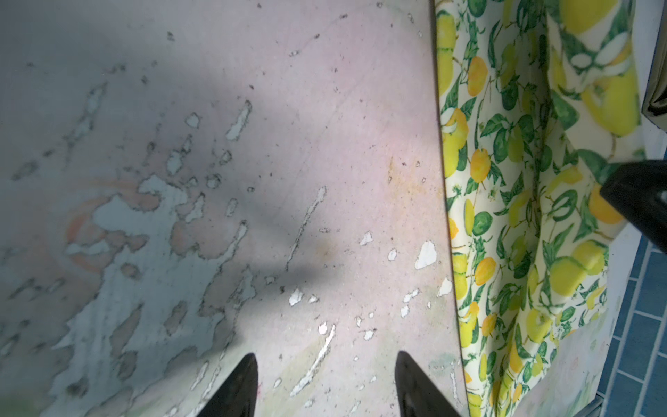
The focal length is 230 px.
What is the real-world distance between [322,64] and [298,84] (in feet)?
0.048

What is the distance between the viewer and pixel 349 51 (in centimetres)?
10.7

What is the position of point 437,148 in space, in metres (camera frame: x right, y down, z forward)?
(0.068, -0.041, 0.146)

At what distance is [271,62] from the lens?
9.2 cm

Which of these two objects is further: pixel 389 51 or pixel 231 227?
pixel 389 51

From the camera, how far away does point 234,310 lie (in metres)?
0.100

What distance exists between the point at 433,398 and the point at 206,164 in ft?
0.339

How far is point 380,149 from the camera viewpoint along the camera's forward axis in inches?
4.89

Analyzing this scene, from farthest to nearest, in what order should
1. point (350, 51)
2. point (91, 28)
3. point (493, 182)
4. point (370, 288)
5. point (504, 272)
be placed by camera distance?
point (504, 272)
point (493, 182)
point (370, 288)
point (350, 51)
point (91, 28)

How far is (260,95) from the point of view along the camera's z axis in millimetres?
92

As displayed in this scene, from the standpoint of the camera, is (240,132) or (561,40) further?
(561,40)

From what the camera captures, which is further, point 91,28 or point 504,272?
point 504,272

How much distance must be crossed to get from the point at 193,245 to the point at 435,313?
0.165m

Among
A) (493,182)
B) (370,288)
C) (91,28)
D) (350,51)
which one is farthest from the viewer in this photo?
(493,182)

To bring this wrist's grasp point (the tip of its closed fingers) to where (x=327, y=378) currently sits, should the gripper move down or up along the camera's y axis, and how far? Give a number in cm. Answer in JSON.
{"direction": "down", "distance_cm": 3.4}

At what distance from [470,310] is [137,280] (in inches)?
8.28

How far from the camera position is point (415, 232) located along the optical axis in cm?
14.8

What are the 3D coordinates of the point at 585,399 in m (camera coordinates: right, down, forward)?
(0.499, 0.325, 0.448)

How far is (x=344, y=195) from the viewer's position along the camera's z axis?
11.8 centimetres

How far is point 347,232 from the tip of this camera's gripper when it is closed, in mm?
52

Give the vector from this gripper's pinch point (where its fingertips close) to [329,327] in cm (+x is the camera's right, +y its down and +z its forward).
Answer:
(0.1, 0.5, 3.1)

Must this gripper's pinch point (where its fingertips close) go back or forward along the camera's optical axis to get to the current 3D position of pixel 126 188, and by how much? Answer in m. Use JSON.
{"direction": "back", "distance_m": 0.018}

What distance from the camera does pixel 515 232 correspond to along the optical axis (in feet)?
0.629

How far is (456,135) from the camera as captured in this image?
0.143 meters

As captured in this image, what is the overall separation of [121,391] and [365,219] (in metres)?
0.120

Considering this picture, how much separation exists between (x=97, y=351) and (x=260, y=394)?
0.221 feet

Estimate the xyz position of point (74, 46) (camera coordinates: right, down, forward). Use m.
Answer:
(-0.073, -0.046, 0.067)
